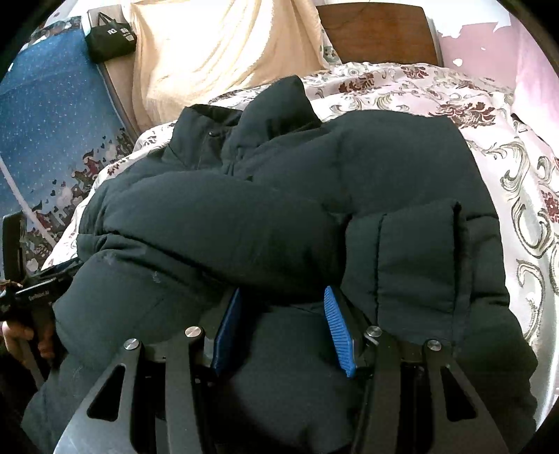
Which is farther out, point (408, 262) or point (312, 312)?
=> Farther: point (312, 312)
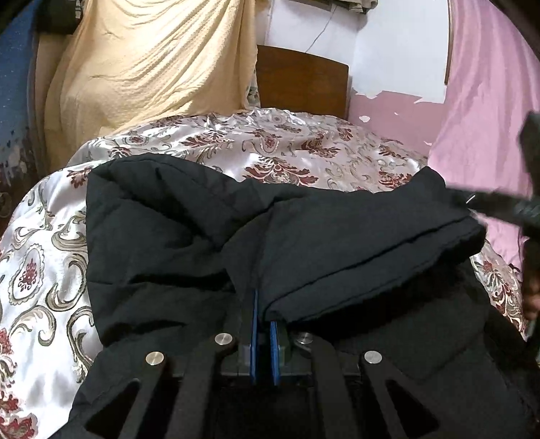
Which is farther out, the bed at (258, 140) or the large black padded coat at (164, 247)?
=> Farther: the bed
